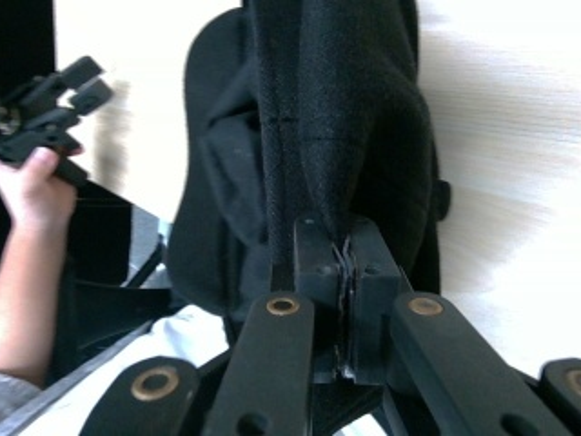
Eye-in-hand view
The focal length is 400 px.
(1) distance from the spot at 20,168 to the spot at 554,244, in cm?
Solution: 46.3 cm
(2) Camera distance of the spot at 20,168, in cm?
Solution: 40.4 cm
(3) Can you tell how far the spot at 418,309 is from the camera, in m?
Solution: 0.071 m
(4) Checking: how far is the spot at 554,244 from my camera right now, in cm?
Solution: 19.2 cm
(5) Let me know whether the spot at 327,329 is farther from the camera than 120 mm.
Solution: no
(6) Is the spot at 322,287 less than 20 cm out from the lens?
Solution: yes
